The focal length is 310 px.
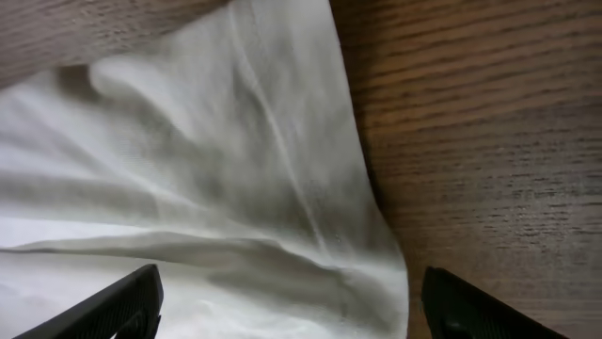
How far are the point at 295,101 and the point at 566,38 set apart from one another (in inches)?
2.96

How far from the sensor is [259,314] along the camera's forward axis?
0.418ft

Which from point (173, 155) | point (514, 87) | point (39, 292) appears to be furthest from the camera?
point (39, 292)

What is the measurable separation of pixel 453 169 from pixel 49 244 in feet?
0.58

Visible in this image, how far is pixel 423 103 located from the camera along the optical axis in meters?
0.09

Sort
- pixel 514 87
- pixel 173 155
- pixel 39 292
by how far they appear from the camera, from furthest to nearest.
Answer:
pixel 39 292 > pixel 173 155 > pixel 514 87

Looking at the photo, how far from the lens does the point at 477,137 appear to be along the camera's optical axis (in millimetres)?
96

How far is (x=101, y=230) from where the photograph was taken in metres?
0.13

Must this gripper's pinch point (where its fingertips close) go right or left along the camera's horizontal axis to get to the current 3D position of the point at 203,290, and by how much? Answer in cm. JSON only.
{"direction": "left", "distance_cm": 4.0}

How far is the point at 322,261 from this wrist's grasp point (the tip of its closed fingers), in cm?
2.3

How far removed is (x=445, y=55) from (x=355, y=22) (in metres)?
0.03

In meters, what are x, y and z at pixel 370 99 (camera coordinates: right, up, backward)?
(0.023, 0.022, -0.095)

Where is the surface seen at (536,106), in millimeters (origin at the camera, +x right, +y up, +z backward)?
(70, 18, -88)

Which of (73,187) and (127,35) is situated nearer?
(127,35)

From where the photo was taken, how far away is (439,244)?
0.11 metres

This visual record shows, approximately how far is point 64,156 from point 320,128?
0.325 ft

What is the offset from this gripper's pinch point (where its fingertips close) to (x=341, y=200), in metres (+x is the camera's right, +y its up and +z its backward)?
(0.016, 0.024, -0.013)

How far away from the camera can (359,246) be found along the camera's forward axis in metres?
0.11

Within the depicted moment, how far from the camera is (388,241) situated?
112 mm

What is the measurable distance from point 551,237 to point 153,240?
150 mm

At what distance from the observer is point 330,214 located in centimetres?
11.0

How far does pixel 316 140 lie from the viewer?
0.10 meters

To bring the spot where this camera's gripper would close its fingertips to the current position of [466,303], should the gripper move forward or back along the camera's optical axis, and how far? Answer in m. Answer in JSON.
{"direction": "back", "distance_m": 0.023}

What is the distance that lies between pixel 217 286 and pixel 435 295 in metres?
0.08

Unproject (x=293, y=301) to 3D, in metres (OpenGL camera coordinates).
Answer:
(-0.002, -0.053, -0.121)

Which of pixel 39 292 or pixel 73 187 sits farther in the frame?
pixel 39 292
